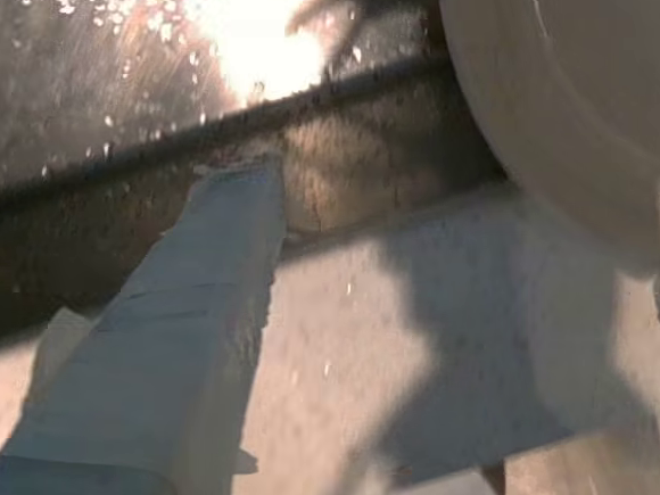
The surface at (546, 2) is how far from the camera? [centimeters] The surface at (546, 2) sits about 21 centimeters away.
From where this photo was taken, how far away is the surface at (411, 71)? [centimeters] 42 centimeters or so.
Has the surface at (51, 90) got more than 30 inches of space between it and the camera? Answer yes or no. No
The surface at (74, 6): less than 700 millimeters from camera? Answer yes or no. Yes
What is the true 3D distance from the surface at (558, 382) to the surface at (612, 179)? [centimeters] It's about 8 centimeters.
